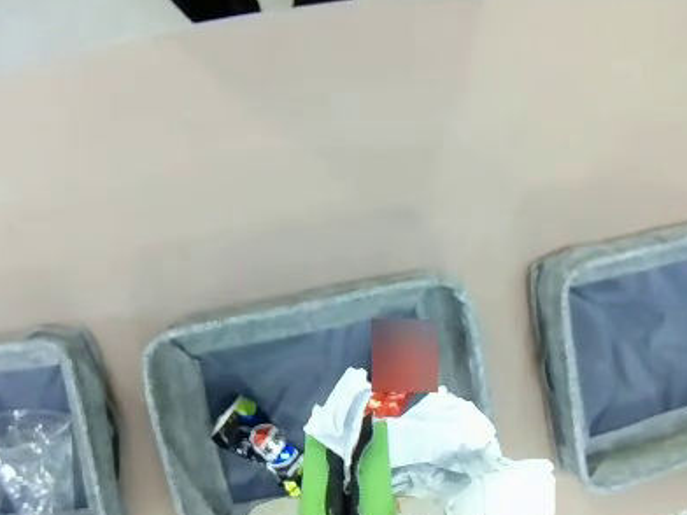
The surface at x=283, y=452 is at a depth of fifty-five centimetres.
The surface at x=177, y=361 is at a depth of fifty-seven centimetres.
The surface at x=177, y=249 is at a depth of fifty-nine centimetres.
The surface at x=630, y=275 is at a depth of sixty-one centimetres.
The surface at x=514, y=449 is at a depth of sixty-two centimetres.
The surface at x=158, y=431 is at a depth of fifty-one centimetres.
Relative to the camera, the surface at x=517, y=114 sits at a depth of sixty-one centimetres.
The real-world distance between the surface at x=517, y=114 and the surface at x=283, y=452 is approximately forty centimetres.
